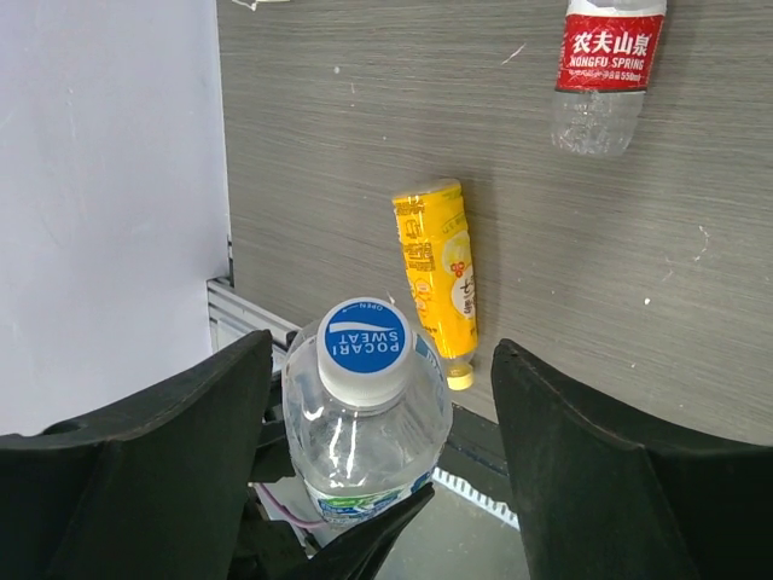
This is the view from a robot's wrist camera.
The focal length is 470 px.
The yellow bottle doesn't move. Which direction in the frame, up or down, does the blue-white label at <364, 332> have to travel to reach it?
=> up
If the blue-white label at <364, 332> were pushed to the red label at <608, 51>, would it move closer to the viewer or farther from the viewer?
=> farther
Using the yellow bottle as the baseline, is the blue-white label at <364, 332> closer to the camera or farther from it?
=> closer
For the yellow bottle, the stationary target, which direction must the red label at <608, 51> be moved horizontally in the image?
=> left
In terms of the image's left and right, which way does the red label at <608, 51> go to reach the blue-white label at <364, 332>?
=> left
